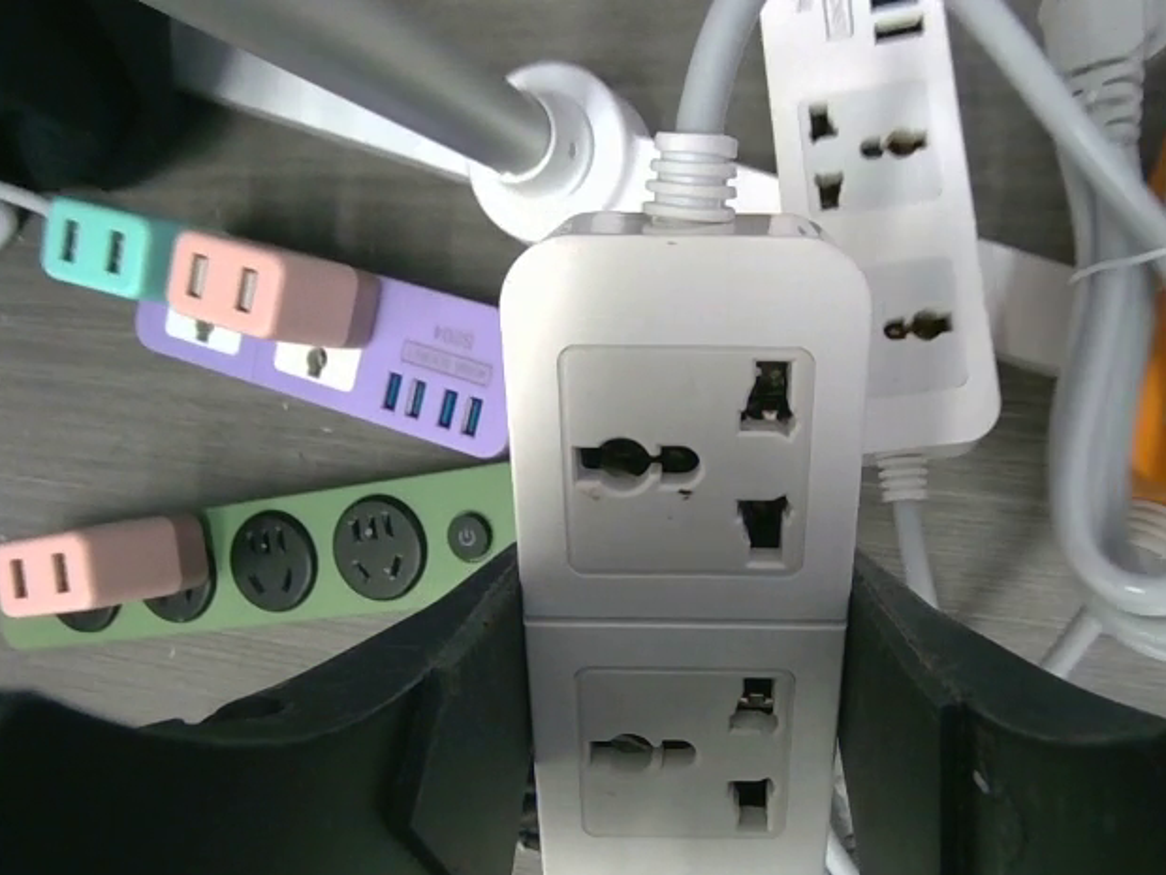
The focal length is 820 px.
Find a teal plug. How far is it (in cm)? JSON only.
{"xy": [102, 249], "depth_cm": 24.2}
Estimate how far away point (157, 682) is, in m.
0.342
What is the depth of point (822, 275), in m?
0.104
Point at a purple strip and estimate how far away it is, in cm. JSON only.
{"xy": [384, 377], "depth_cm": 27.2}
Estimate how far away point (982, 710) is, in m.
0.072
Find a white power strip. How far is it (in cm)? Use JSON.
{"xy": [685, 452], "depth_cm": 11.3}
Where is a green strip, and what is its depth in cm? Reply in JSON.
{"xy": [346, 556], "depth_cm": 28.0}
